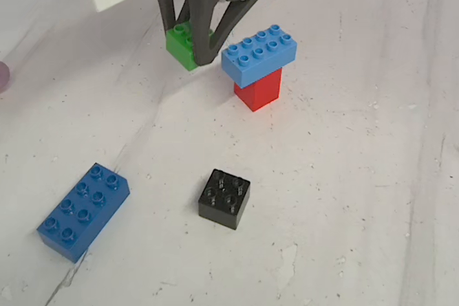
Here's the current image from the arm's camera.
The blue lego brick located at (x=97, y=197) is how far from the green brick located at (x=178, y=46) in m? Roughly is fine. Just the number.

0.13

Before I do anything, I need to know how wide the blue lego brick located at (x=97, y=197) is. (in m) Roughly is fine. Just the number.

0.03

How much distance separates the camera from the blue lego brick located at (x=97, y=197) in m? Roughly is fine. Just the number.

0.33

